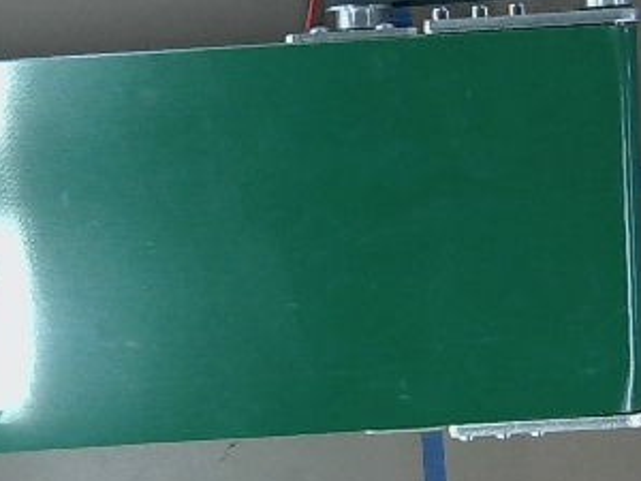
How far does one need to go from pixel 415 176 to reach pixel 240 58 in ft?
0.255

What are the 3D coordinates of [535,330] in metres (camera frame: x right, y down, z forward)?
(0.082, 0.035, 0.372)

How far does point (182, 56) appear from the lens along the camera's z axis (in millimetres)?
379

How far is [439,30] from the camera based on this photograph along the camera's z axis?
0.361 m

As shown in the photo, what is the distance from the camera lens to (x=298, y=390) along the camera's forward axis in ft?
1.269

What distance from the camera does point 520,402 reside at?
374 millimetres

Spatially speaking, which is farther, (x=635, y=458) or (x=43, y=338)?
(x=635, y=458)

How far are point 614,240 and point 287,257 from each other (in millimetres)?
125

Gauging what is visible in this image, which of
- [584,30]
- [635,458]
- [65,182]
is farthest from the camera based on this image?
[635,458]

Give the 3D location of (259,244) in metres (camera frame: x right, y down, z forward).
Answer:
(-0.023, 0.002, 0.385)

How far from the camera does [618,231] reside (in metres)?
0.365

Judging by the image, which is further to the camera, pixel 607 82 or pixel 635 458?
pixel 635 458

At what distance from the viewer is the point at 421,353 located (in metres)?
0.379

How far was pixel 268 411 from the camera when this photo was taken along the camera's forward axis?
389 millimetres

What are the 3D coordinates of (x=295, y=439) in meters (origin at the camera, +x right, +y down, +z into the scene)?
(-0.011, 0.092, 0.464)

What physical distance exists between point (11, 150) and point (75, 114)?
28 millimetres

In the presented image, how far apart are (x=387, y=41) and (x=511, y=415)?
0.149m

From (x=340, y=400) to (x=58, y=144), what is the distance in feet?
0.472

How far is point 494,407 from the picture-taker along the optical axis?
375 mm

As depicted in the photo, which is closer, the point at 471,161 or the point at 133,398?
the point at 471,161

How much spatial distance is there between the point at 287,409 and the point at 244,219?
75 mm

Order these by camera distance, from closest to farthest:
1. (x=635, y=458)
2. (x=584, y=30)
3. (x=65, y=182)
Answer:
(x=584, y=30), (x=65, y=182), (x=635, y=458)

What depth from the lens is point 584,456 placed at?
1.469 ft
